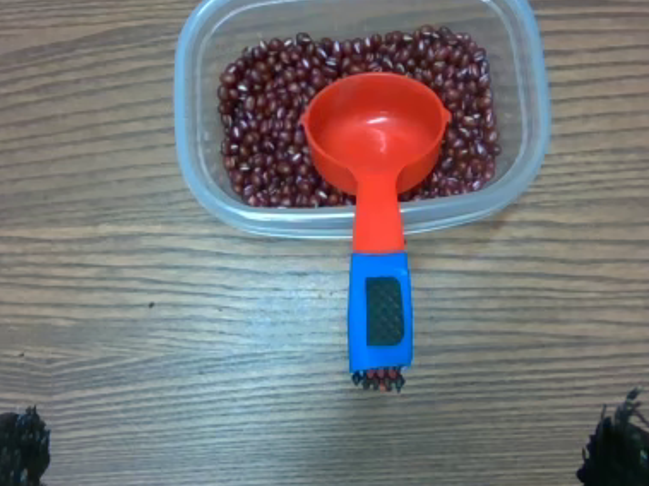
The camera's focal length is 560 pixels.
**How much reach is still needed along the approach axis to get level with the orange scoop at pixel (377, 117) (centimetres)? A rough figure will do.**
About 21 centimetres.

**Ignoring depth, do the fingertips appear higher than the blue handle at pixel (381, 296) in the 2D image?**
No.

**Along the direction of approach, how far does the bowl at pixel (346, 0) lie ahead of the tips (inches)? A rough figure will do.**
About 8 inches.

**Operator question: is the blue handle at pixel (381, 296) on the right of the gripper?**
Yes.

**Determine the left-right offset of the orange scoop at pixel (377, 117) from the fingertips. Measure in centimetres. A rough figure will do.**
Right 3 centimetres.

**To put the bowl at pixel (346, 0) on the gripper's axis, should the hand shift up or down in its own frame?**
Up.

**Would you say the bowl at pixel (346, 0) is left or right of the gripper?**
Right.

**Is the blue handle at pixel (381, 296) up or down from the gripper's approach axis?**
Down.

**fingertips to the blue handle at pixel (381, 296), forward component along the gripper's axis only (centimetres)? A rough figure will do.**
About 10 centimetres.

